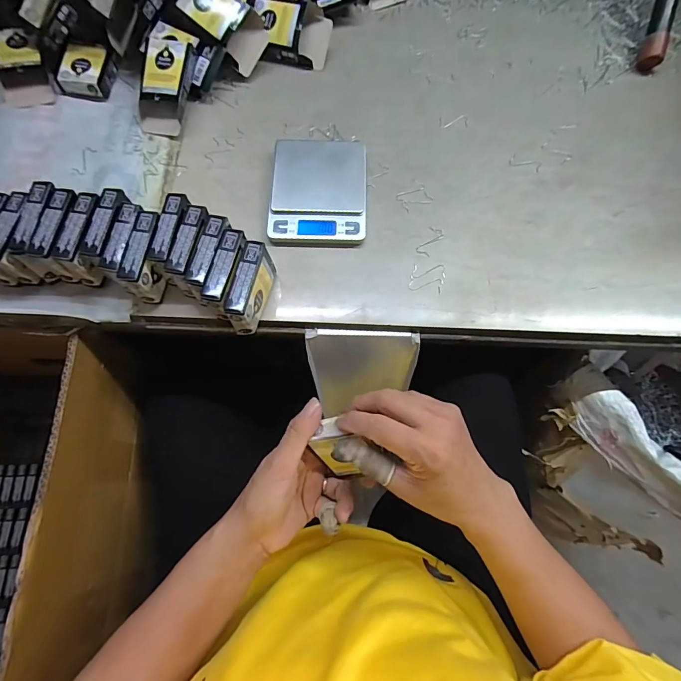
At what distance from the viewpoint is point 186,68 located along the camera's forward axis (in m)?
0.447

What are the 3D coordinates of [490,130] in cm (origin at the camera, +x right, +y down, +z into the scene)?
(18.1, -25.4, 46.3)

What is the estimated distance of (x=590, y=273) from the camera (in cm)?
40.9

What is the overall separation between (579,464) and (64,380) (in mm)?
645

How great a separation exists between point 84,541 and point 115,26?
1.972 feet

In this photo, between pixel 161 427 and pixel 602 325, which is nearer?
pixel 602 325

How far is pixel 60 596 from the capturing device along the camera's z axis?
378 mm

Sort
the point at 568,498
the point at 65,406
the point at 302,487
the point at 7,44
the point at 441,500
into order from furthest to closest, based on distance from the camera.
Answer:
the point at 568,498 > the point at 7,44 > the point at 65,406 > the point at 302,487 > the point at 441,500

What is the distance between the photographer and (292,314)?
15.36 inches

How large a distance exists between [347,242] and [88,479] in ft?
1.277

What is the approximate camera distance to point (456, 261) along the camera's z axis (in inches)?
16.09

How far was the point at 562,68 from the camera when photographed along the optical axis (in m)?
0.493

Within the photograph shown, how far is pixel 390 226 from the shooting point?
16.62 inches

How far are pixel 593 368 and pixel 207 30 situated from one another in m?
0.624

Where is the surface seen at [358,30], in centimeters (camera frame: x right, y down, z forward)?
(2.4, -41.2, 50.9)

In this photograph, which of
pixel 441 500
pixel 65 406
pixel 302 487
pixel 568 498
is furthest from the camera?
pixel 568 498

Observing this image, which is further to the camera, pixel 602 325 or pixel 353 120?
pixel 353 120

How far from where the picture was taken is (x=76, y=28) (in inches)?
17.86

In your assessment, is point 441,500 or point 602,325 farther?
point 602,325

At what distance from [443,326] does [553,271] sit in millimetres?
136

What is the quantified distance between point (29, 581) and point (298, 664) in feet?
0.852

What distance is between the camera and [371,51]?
1.629 ft

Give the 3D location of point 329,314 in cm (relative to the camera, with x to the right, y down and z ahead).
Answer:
(-1.2, -2.6, 39.3)
